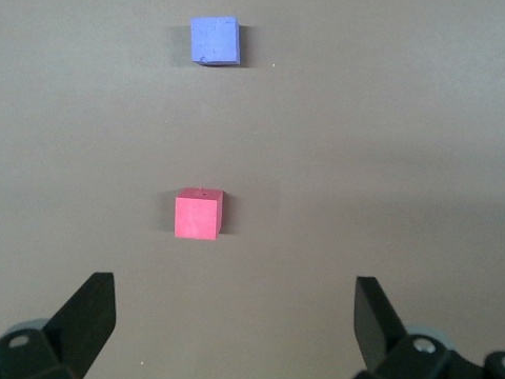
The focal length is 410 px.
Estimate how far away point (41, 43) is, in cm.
61.8
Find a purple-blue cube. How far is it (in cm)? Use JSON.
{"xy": [214, 33], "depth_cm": 55.0}
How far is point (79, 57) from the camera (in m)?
0.618
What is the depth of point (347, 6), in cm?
59.6
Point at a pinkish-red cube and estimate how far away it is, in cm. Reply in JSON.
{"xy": [198, 219], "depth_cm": 58.2}
